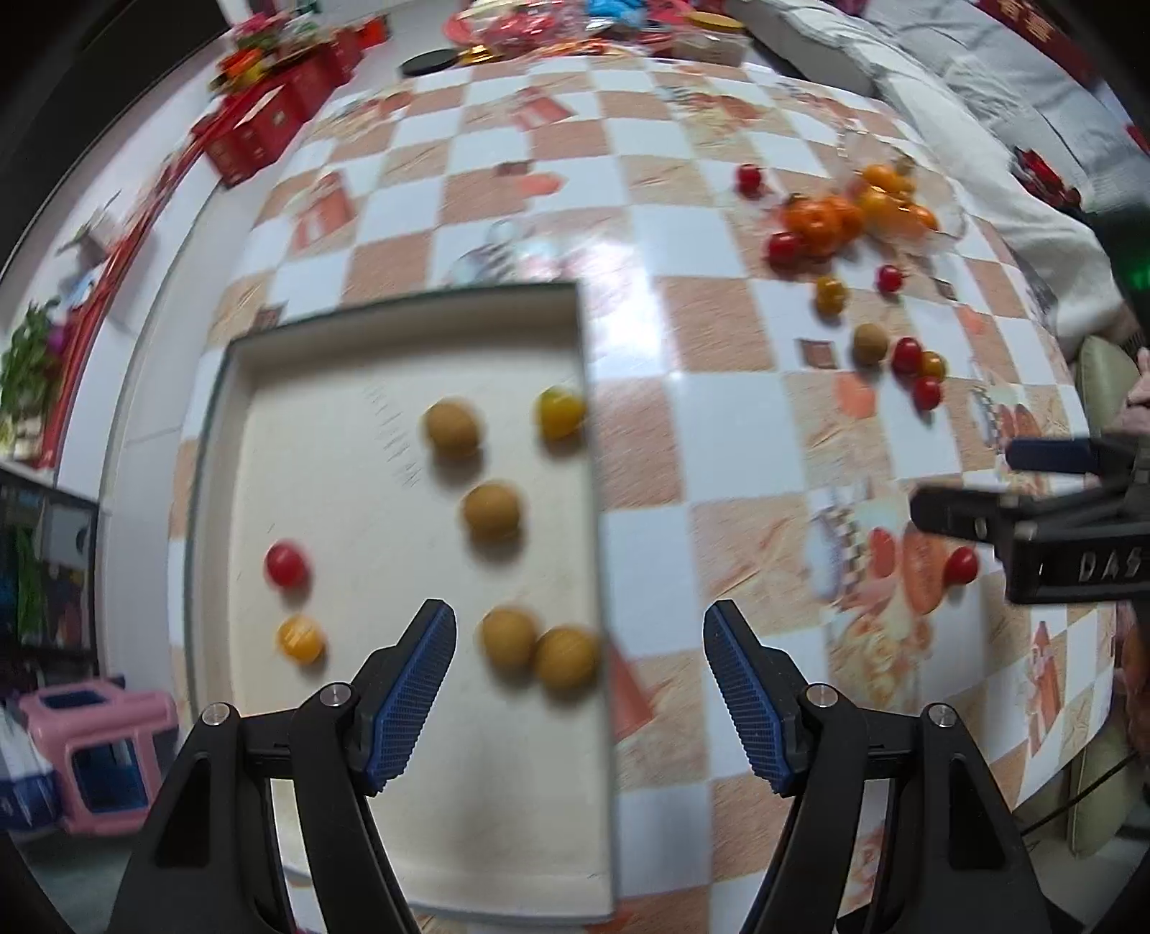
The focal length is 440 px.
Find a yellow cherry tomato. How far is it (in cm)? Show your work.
Position in the image: (560, 413)
Opposite edges: (561, 387), (561, 439)
Span in the image = 439 − 387 = 52 px
Real span ≈ 2.3 cm
Depth = focal length × real span ÷ span in the image = 440 × 2.3 ÷ 52 = 19.5 cm
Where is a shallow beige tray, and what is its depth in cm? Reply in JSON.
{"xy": [497, 818], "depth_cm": 16.3}
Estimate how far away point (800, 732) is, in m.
0.064
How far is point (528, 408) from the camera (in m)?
0.210
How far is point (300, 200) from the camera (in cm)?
26.2
